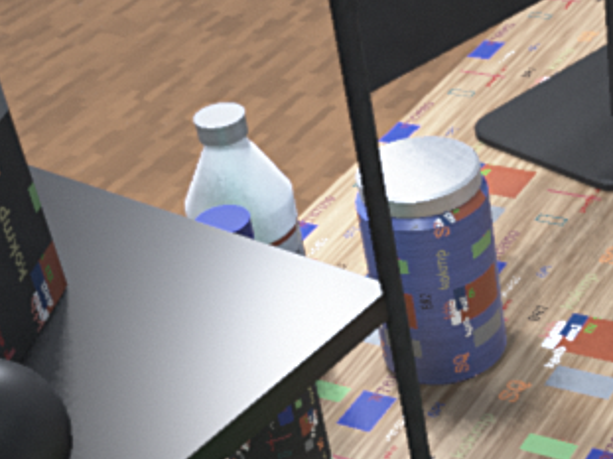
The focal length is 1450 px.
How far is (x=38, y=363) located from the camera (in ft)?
1.848

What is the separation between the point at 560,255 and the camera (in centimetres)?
102.2

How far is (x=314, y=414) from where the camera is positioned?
0.830 metres

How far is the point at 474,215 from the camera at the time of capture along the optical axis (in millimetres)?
862

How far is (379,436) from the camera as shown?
89.1 cm

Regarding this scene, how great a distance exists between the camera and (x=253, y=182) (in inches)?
34.60

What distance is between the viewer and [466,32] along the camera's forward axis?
3.353ft

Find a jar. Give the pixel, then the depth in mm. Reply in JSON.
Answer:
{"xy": [442, 257], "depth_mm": 864}

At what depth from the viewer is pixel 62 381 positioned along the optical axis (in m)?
0.551
